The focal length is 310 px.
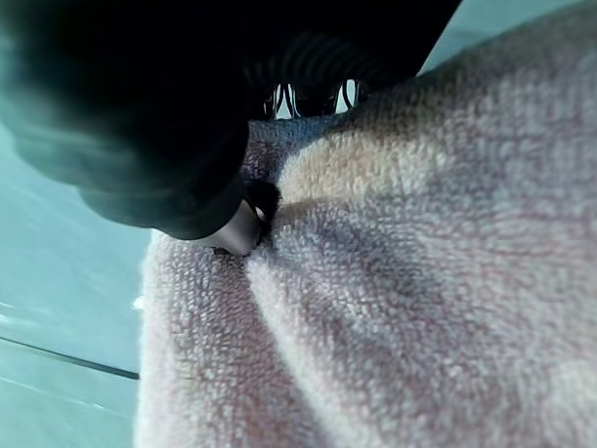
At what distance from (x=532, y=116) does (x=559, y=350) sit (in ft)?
0.213

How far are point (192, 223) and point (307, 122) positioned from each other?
0.051m

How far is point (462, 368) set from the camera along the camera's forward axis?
89mm

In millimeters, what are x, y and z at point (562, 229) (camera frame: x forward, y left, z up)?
(91, -75, -2)

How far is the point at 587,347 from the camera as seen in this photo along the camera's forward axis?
81mm

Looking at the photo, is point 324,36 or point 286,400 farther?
point 286,400

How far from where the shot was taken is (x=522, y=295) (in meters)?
0.092

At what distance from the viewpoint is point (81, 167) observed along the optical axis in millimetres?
55

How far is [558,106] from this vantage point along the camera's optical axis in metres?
0.088

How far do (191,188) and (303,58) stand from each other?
0.133 ft

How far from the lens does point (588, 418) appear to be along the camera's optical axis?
2.95 inches

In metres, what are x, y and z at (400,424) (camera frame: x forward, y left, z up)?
(0.087, -0.029, -0.057)

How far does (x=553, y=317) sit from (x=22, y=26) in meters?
0.125

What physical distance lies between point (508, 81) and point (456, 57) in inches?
0.69

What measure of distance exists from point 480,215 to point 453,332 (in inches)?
1.44

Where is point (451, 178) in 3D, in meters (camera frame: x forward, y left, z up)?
(0.099, -0.047, 0.014)

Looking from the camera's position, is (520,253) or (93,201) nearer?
(93,201)

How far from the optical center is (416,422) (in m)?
0.086

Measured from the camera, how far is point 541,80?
8.9 centimetres

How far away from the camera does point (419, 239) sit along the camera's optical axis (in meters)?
0.099
